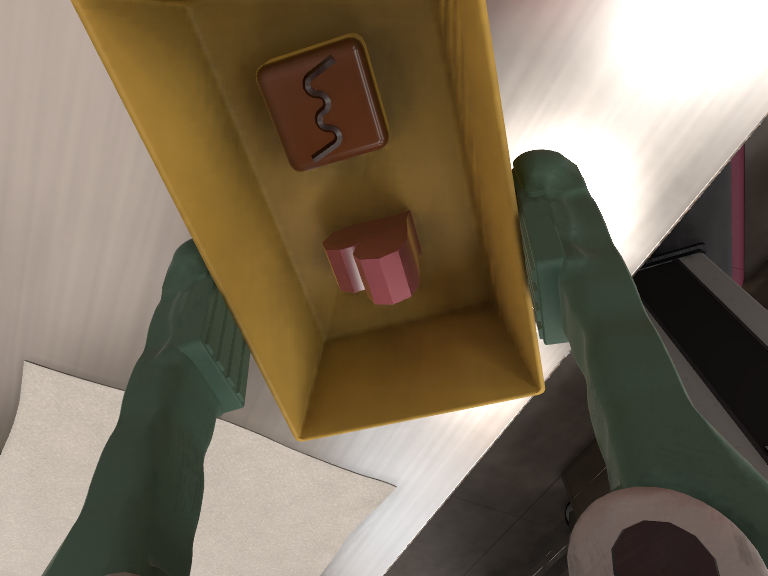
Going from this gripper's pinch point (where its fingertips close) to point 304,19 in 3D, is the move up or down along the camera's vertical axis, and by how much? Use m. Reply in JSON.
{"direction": "up", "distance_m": 0.054}

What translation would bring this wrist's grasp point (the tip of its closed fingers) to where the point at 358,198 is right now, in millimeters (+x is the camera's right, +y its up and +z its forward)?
(-5, 15, 14)

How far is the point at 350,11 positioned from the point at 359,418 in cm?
10.4

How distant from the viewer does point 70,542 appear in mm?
75

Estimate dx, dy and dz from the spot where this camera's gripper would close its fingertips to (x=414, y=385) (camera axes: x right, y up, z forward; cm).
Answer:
(1.1, -3.8, 1.4)

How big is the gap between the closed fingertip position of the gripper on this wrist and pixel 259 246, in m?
0.031

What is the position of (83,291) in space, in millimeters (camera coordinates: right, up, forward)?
(-173, -2, 301)

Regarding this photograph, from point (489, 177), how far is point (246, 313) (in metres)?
0.067

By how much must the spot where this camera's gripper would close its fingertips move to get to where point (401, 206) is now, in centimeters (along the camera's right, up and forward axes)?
(0.8, 1.3, 1.5)

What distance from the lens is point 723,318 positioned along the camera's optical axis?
853mm

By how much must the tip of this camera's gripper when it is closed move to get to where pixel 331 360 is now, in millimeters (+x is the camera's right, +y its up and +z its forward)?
(-14, -34, 31)

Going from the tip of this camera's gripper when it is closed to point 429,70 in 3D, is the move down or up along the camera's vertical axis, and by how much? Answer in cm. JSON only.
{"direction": "up", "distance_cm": 4.4}

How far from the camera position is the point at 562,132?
0.254 m

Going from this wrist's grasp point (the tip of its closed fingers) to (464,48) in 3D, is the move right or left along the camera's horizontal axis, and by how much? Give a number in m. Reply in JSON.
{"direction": "right", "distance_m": 0.019}

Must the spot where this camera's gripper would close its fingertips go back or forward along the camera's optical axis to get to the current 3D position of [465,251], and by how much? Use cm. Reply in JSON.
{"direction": "forward", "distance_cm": 2.2}

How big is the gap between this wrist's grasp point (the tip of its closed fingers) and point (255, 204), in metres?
0.035

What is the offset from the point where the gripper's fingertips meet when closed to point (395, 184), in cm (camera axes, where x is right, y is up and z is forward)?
(0.6, 1.8, 1.2)

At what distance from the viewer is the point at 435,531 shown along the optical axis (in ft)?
6.198

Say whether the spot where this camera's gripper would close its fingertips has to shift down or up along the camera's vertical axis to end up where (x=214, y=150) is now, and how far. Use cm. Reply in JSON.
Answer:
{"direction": "up", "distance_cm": 2.3}

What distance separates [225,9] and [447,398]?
11.3cm
